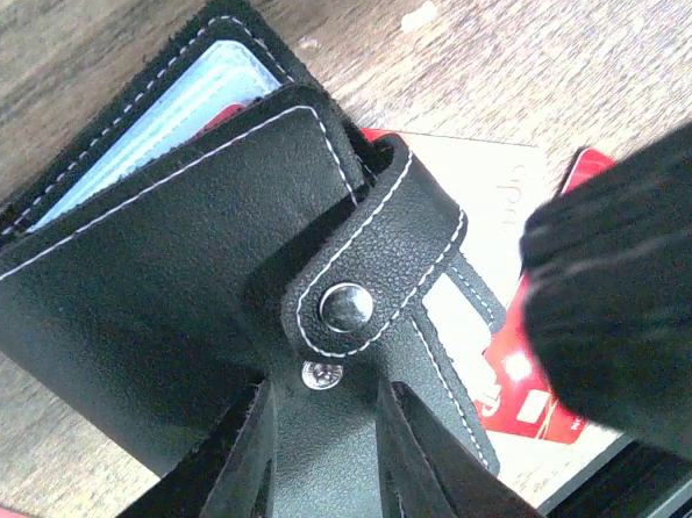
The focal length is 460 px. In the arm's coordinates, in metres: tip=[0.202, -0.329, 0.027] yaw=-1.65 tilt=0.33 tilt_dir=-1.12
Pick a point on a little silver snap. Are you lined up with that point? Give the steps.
Little silver snap: at (347, 303)
Going straight down, the gripper lands at: (327, 409)
Gap right in the picture ≈ 0.003 m
Gap up in the picture ≈ 0.025 m
Picture right, in the arm's axes = (cos(yaw), sin(yaw)) = (cos(-1.65), sin(-1.65)) = (-0.079, -0.997)
Picture up, in the arm's axes = (-sin(yaw), cos(yaw)) = (0.997, -0.079)
Move = gap right × picture right + gap up × picture up = 0.003 × (-0.079, -0.997) + 0.025 × (0.997, -0.079) = (0.025, -0.005) m
Goal = tip + move = (0.202, -0.329) + (0.025, -0.005) = (0.227, -0.334) m
Length of the move = √(0.025² + (-0.005)²) = 0.025 m
Lined up (within 0.02 m)? 0.025 ≥ 0.02, so no
